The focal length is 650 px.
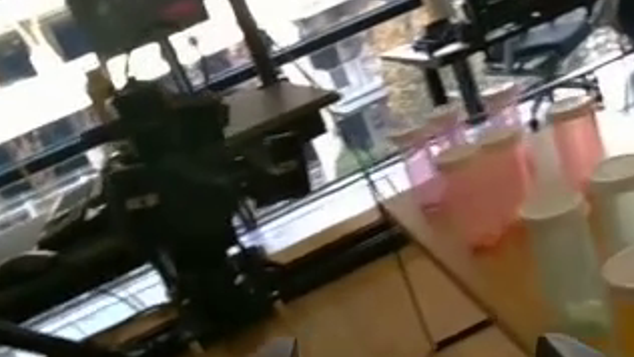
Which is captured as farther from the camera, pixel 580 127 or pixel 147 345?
pixel 147 345

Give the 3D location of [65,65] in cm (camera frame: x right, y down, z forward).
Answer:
(-123.4, -54.9, 338.5)

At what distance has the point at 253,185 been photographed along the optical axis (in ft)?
1.974

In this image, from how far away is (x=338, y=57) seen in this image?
3.734 m

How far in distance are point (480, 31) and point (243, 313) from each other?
6.130 ft

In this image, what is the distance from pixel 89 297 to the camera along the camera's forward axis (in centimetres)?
104.2

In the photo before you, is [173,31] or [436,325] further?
[173,31]

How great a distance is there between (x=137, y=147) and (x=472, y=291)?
384 millimetres

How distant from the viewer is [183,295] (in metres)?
0.759

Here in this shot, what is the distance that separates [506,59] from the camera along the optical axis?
3.716 metres

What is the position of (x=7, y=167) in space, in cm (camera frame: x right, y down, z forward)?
(-156.9, -4.7, 345.0)

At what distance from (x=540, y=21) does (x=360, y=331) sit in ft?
6.652

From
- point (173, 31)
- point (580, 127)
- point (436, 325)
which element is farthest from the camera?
point (173, 31)

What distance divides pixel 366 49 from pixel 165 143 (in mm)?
3234

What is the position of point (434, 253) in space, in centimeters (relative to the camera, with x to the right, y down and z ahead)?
(7.4, 4.7, 39.9)

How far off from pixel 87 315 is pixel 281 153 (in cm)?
50.5

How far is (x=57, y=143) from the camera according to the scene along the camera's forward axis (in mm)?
3457

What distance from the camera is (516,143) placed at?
0.370 meters

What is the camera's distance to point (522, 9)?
92.25 inches

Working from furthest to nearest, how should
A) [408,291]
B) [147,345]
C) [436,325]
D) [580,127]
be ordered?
[147,345] > [408,291] > [436,325] > [580,127]

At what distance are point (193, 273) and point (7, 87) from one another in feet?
9.923

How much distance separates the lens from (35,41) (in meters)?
3.345
